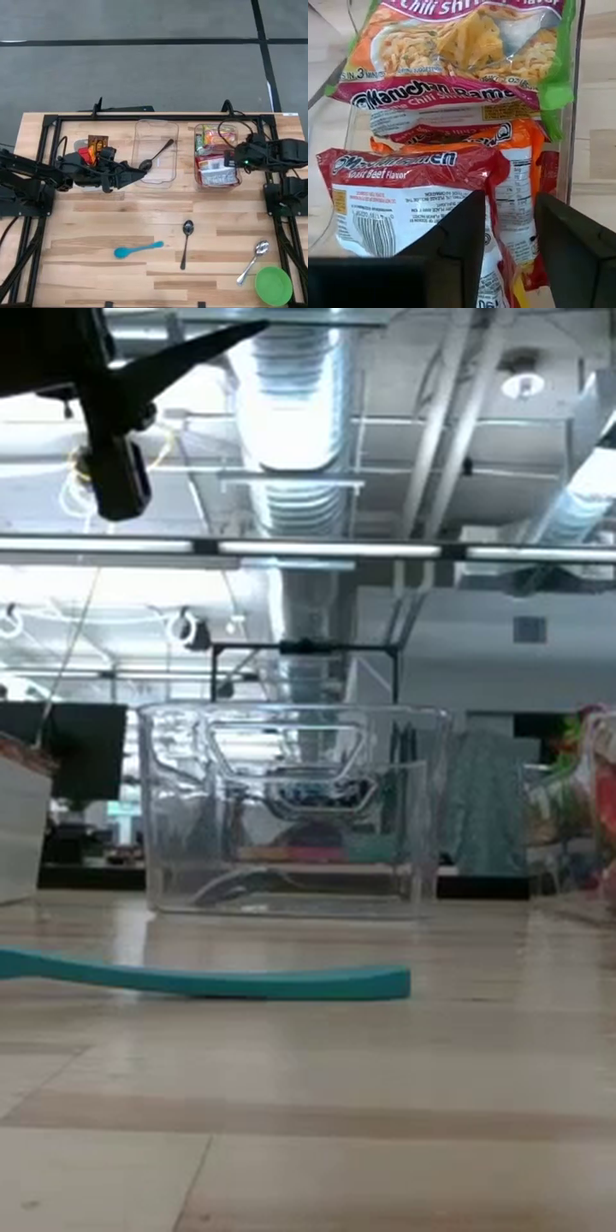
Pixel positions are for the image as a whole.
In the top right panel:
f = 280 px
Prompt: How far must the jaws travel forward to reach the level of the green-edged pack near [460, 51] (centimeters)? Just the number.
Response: 5.3

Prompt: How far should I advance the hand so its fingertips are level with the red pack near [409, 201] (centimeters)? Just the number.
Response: 2.4

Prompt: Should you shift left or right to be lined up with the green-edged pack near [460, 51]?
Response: left

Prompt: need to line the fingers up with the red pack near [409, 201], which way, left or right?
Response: left

